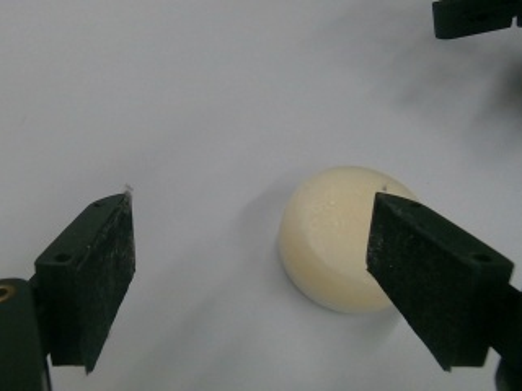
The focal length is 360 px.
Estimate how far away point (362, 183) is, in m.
0.16
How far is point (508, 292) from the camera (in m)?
0.07
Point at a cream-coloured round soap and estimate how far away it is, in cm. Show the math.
Position in the image: (327, 214)
Opposite edges: (326, 306), (358, 168)
Apparent span = √((358 − 326)² + (306 − 168)²) = 142 px
Physical span ≈ 6.6 cm
Depth = focal length × physical span ÷ apparent span = 360 × 6.6 ÷ 142 = 16.7 cm
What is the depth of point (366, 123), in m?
0.23
